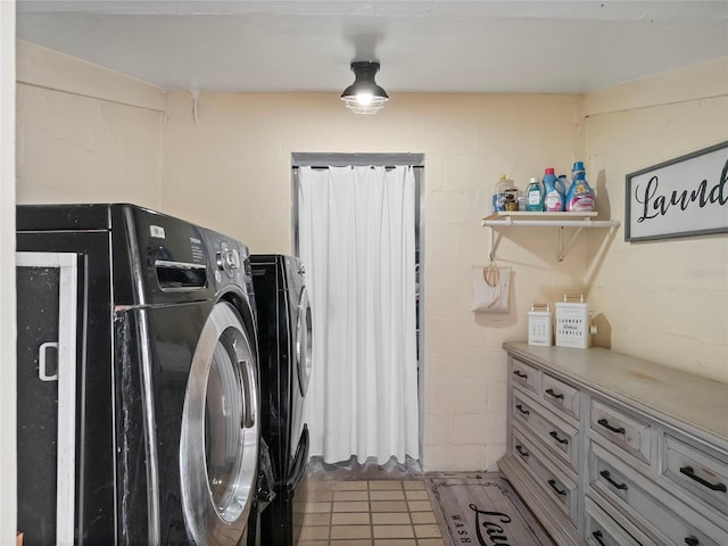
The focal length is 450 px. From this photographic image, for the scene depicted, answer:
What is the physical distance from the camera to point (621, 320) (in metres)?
2.42

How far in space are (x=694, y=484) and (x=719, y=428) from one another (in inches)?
7.3

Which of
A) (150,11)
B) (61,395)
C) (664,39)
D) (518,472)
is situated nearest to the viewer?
(61,395)

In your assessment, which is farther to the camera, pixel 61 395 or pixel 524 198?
pixel 524 198

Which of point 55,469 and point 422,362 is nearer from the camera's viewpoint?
point 55,469

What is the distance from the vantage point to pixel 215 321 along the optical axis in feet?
3.21

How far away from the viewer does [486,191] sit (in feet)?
8.92

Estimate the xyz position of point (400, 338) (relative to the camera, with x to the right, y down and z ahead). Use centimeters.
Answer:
(23, 40, 277)

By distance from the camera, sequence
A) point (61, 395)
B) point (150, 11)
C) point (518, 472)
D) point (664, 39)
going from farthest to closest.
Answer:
point (518, 472)
point (664, 39)
point (150, 11)
point (61, 395)

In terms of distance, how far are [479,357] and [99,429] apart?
7.66 feet

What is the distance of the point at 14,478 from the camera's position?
45 centimetres

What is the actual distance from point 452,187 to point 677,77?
1.18 metres

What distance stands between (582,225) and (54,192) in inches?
104

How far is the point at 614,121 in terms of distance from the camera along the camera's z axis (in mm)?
2494

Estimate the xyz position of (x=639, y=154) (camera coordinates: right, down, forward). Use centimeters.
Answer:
(141, -61, 229)

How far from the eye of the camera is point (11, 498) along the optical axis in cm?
45

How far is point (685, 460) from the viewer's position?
1309 millimetres

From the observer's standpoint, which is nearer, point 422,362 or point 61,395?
point 61,395

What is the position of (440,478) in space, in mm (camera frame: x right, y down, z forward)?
(456, 1219, 2666)

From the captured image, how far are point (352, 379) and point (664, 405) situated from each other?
1.70 metres

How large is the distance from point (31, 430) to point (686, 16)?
6.64ft

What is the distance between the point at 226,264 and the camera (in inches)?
44.1

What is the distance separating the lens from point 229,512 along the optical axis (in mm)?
1060
